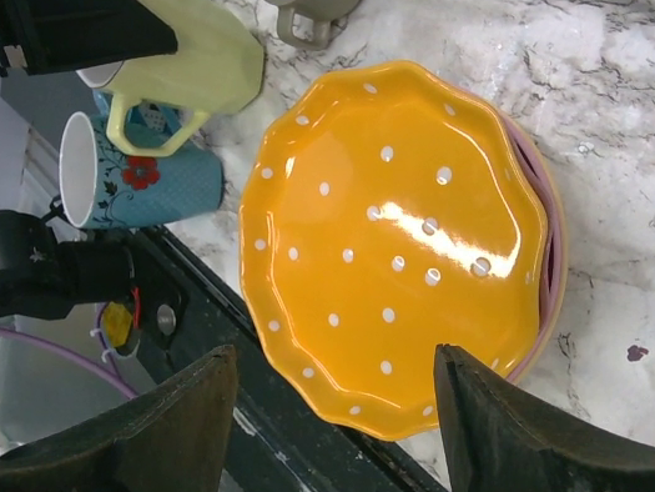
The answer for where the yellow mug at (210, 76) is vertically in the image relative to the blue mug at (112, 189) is up.
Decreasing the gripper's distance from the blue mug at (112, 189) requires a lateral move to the left.
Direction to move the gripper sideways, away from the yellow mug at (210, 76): right.
